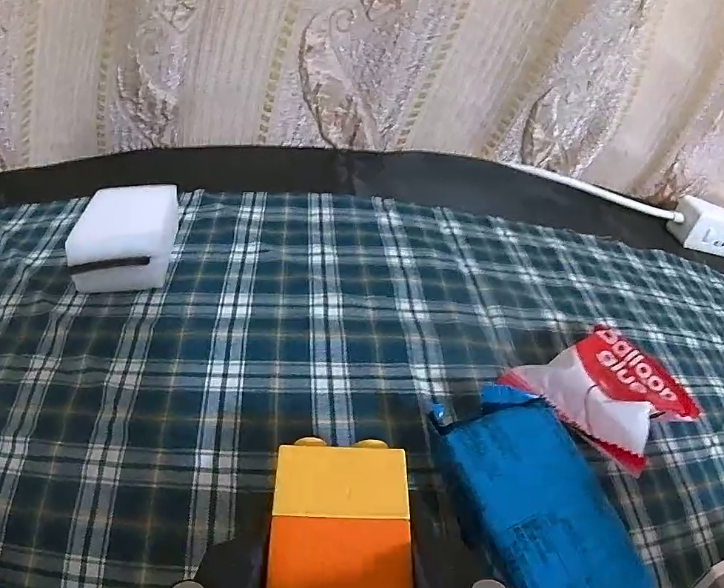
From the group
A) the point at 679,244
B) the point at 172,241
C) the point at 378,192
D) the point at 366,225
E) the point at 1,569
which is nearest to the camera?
the point at 1,569

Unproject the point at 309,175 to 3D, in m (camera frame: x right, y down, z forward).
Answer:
(-0.033, -0.079, 0.292)

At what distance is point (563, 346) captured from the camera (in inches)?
8.02

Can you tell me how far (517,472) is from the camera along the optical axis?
120 mm

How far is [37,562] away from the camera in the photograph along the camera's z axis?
9.2 centimetres

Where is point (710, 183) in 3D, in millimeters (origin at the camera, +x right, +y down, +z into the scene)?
(356, -136, 363)

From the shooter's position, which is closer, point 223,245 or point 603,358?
point 603,358

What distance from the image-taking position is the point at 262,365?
0.165m

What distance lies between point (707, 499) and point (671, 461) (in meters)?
0.027

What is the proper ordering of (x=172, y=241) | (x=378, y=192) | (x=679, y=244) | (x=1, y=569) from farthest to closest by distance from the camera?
(x=679, y=244)
(x=378, y=192)
(x=172, y=241)
(x=1, y=569)

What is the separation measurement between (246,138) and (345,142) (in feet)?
0.234

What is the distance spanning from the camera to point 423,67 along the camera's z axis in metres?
0.289

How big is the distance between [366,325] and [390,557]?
112mm

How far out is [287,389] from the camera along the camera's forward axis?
0.519ft

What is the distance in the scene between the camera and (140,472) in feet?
0.404

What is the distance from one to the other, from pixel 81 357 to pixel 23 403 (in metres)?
0.031

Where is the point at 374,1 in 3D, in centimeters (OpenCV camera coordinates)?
(1.0, -19.2, 25.3)

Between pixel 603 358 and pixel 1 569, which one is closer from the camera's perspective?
pixel 1 569

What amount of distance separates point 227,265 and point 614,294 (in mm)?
223

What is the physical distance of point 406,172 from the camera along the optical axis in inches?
12.40

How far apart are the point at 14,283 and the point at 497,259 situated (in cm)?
25.8

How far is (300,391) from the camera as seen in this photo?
15.9 cm

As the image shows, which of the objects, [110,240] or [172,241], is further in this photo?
[172,241]
